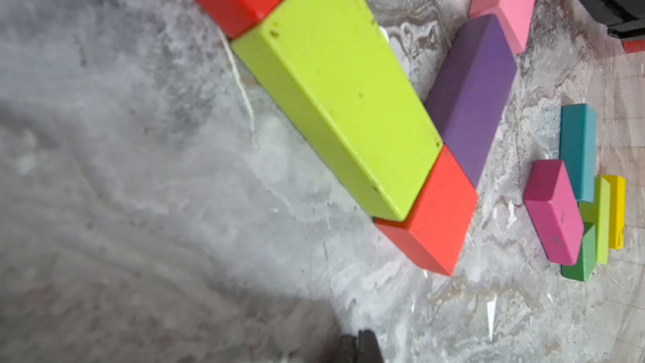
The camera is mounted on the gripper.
up or down, gripper frame, gripper line to the teal block near (578, 117), how far
Report lengths in inches.
0.5 inches up.
Measure the gap from the fingertips to the pink brick near (548, 191).
A. 11.3 inches
B. 5.3 inches
C. 24.1 inches
B
Quick one: lateral offset from the jaws to the teal block near (578, 117)?
A. 5.7 inches right
B. 5.7 inches left
A
The teal block near (578, 117): still ahead of the fingertips after they advance 14 inches in the direction they face?
A. No
B. Yes
A
